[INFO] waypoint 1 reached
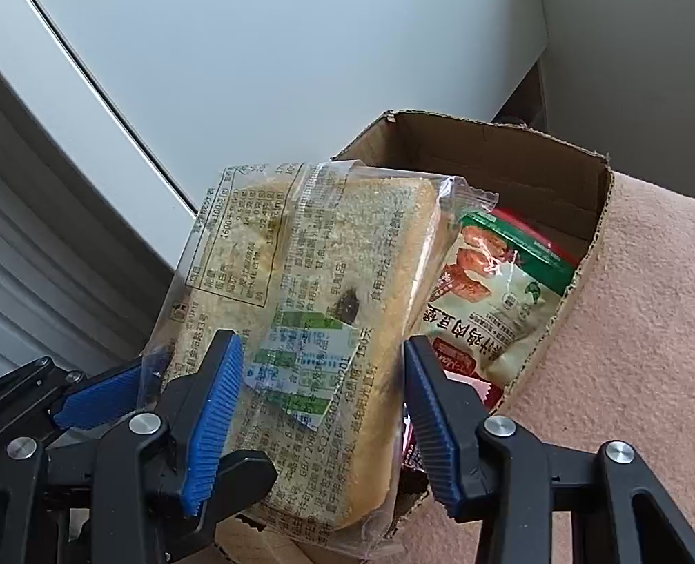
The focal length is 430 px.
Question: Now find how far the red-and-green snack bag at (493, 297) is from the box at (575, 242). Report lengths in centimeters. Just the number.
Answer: 8.1

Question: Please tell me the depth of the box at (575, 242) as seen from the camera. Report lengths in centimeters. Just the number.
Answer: 23.1

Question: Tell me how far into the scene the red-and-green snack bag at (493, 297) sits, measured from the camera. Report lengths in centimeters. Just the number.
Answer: 19.7

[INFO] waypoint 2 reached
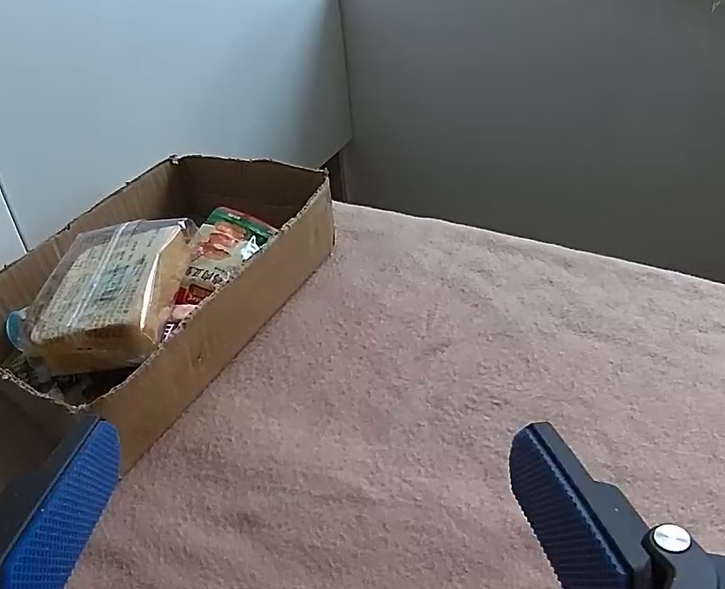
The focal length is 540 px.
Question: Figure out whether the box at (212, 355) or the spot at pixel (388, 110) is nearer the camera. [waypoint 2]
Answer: box at (212, 355)

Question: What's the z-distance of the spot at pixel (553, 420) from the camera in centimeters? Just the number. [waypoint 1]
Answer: 18.6

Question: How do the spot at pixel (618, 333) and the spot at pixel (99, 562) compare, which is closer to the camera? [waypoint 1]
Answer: spot at pixel (99, 562)

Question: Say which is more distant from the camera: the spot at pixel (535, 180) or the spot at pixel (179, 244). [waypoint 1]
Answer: spot at pixel (179, 244)

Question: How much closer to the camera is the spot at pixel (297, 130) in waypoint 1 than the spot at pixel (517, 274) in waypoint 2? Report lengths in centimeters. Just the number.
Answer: 6.6

